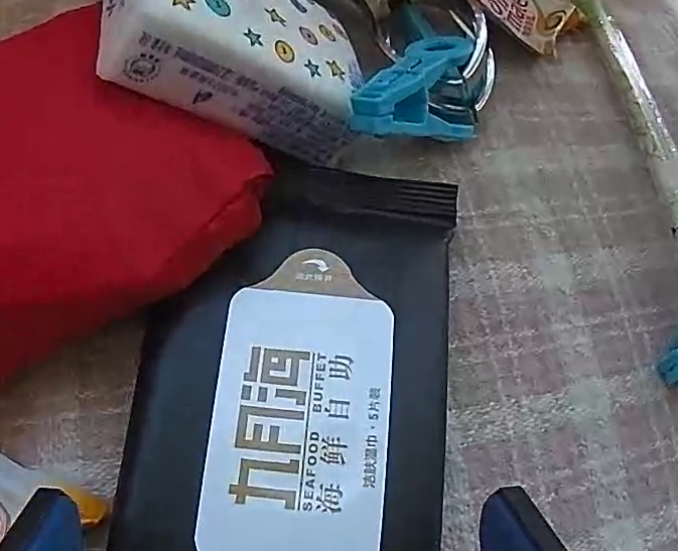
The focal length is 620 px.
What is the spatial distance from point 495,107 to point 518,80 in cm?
1.9

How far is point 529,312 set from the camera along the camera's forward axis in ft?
0.54

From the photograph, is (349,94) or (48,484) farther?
(349,94)

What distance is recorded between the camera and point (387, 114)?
15.2cm

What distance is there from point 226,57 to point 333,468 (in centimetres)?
9.5

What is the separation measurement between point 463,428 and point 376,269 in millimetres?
45

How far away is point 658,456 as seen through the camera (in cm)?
14.9

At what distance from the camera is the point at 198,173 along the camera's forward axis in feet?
0.45

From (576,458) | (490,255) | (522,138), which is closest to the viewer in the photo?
(576,458)

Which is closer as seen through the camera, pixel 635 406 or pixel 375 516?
pixel 375 516

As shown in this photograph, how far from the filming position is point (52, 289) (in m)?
0.12

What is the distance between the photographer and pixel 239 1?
142mm

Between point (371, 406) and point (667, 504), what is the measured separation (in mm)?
89

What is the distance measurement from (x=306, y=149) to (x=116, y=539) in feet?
0.36

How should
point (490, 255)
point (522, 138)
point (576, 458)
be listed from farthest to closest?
1. point (522, 138)
2. point (490, 255)
3. point (576, 458)

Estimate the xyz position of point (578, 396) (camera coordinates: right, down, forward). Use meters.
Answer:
(0.065, 0.031, 0.155)

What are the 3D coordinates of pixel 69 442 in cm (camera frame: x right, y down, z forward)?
(-6.5, 4.0, 13.5)

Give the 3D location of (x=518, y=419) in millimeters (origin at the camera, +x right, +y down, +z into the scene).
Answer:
(46, 36, 151)

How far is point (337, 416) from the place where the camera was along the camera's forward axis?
133 mm

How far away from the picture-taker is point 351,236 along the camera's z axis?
15.7cm

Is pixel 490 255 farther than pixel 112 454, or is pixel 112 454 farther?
pixel 490 255

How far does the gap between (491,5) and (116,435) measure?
19.5 cm

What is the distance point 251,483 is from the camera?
0.12m
